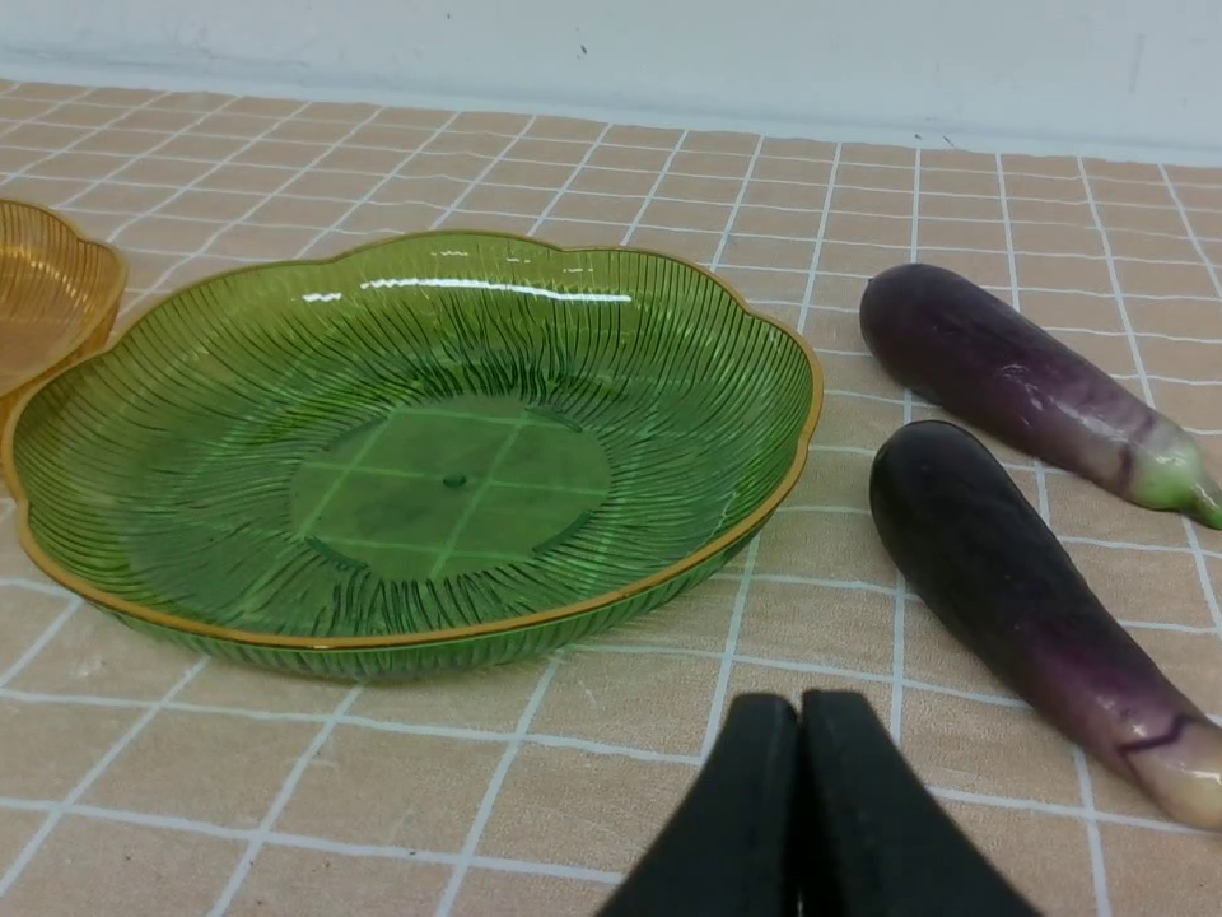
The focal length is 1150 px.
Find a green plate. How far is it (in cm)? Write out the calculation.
Position in the image: (117, 508)
Endpoints: (20, 532), (821, 379)
Size in the image = √((821 − 20)² + (532 − 379)²) = 815 px
Real size ≈ 23.4 cm
Depth = focal length × real size ÷ size in the image = 1150 × 23.4 ÷ 815 = 33.0 cm
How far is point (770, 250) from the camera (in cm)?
58.7
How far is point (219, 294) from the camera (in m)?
0.430
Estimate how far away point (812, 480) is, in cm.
41.2
